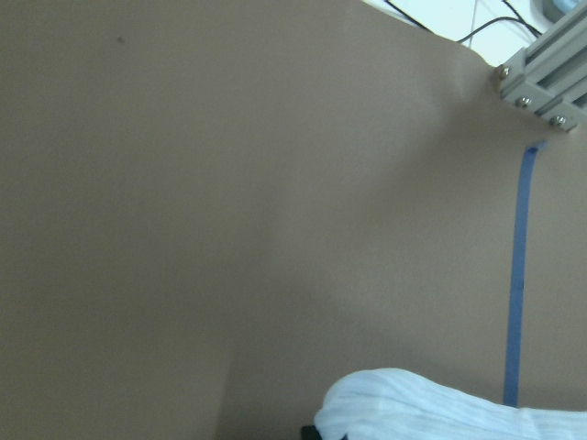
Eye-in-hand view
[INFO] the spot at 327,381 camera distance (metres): 0.219
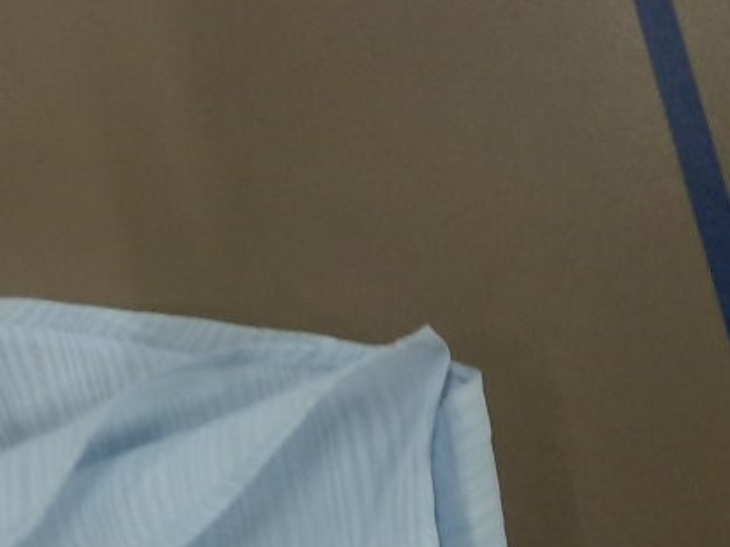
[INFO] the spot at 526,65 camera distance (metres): 0.248
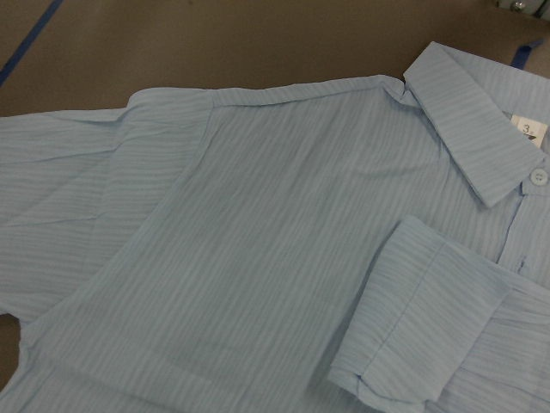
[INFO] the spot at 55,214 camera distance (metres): 0.305
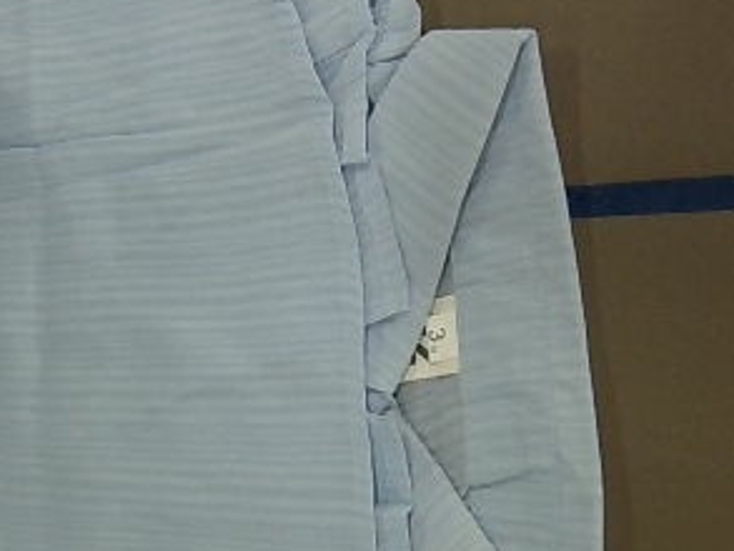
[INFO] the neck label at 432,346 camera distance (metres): 0.369
